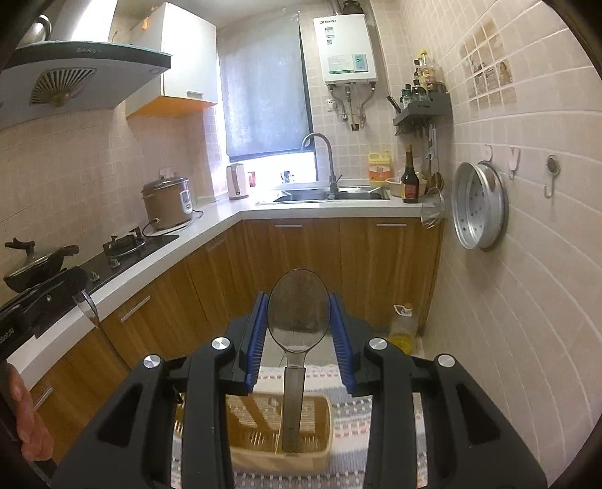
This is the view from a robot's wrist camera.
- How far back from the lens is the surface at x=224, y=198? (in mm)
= 1606
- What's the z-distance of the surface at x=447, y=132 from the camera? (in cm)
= 73.9
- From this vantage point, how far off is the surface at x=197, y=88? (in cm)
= 105.1
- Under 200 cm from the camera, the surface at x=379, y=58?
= Yes
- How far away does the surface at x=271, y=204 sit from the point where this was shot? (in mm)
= 1239
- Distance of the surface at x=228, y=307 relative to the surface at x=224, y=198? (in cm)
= 84.3
